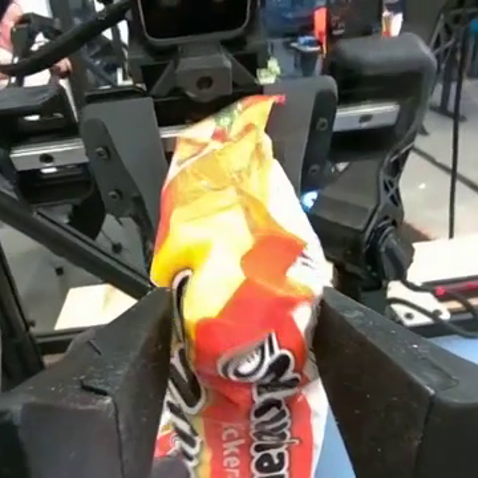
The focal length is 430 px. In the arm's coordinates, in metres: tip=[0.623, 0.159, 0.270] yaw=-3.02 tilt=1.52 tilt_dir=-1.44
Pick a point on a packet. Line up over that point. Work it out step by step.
Packet: pixel (233, 252)
Spot straight below the gripper: (251, 308)
Gap right in the image ~ -0.003 m
Gap up in the image ~ -0.008 m, after correcting for the viewing angle (in raw pixels, the point is above the landing spot)
Image right, in the arm's axes = (cos(yaw), sin(yaw)) = (cos(-3.02), sin(-3.02)) = (-0.993, -0.121)
Image up, in the arm's axes = (-sin(yaw), cos(yaw)) = (0.121, -0.993)
Move = gap right * image right + gap up * image up = -0.003 * (-0.993, -0.121) + (-0.008) * (0.121, -0.993) = (0.002, 0.008) m
Target = tip + move = (0.623, 0.159) + (0.002, 0.008) = (0.625, 0.167) m
Length of the move = sqrt(0.002**2 + 0.008**2) = 0.008 m
Lined up before moving (within 0.02 m)? 0.008 < 0.02, so yes
